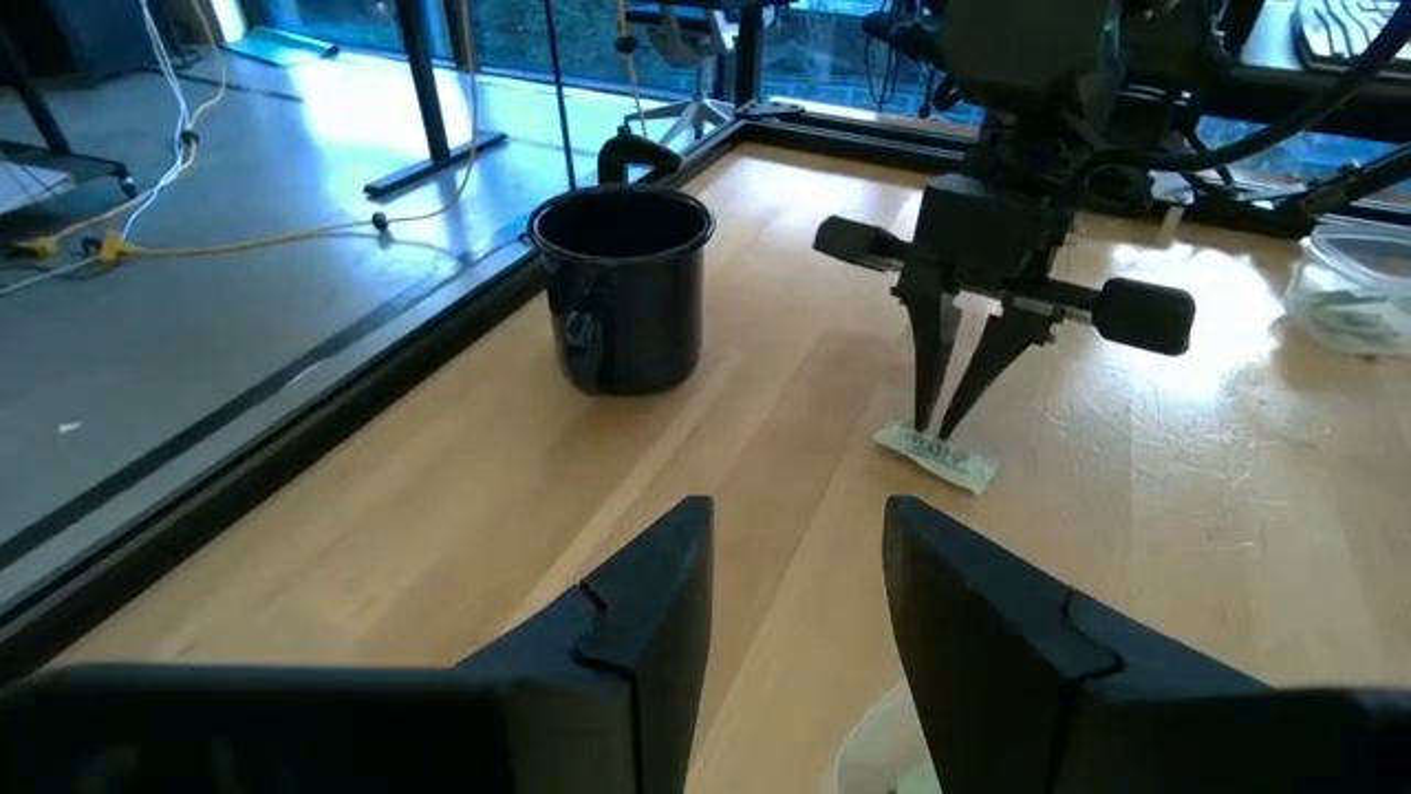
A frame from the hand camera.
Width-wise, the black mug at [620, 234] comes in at 0.084 meters.
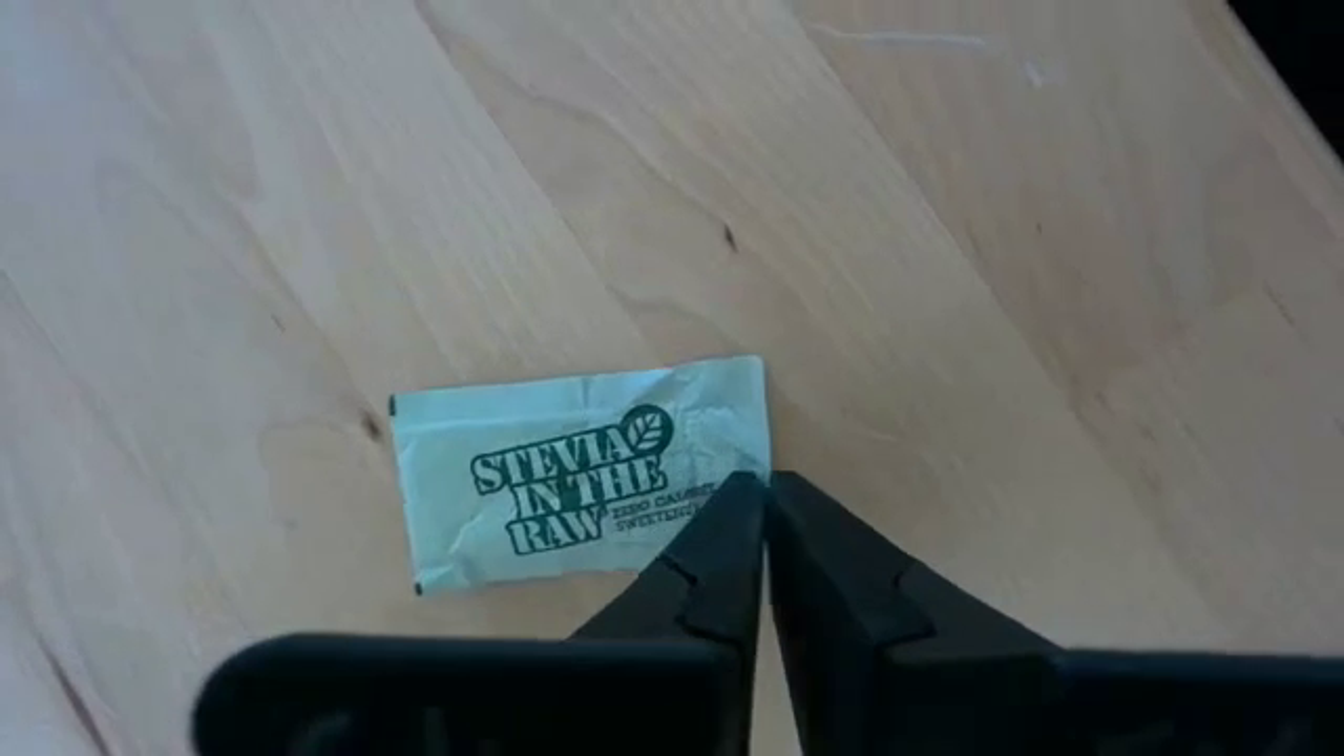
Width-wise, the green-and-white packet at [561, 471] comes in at 0.032 meters.
